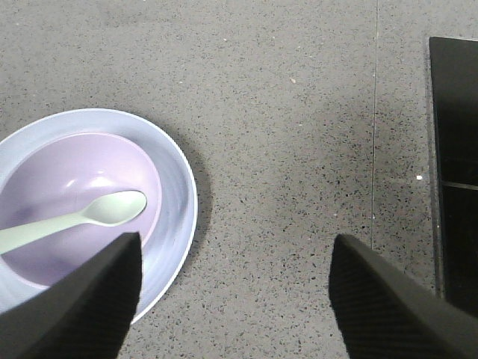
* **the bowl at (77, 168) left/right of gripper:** left
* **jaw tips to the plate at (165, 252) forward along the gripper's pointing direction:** 6.9 in
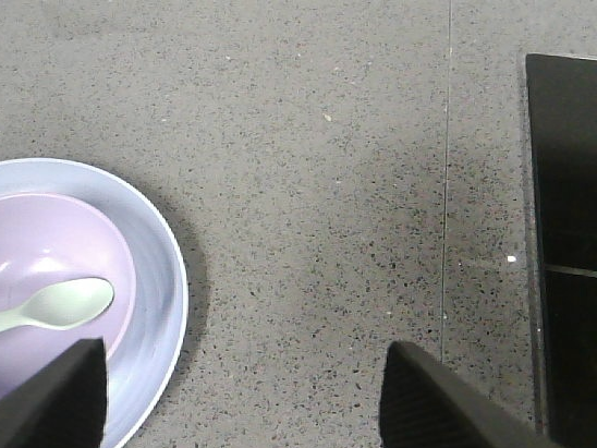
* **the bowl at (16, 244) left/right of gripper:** left
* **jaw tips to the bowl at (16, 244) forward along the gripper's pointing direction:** 8.8 in
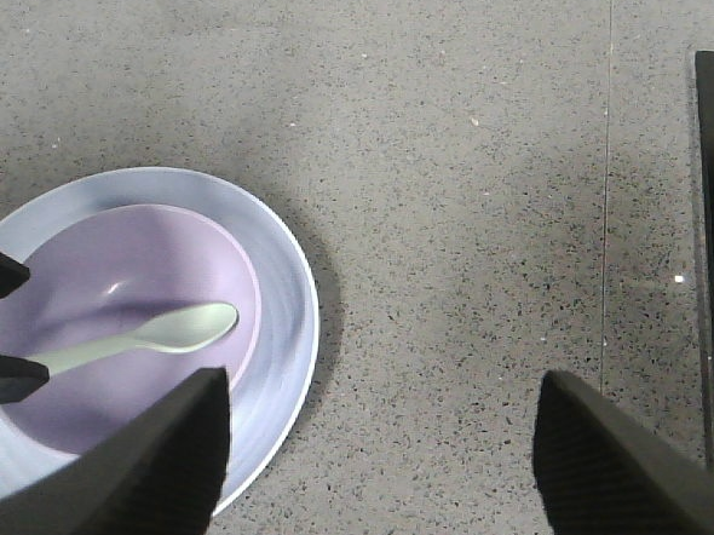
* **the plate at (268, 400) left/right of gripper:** left
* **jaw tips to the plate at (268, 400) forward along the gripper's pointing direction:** 6.9 in
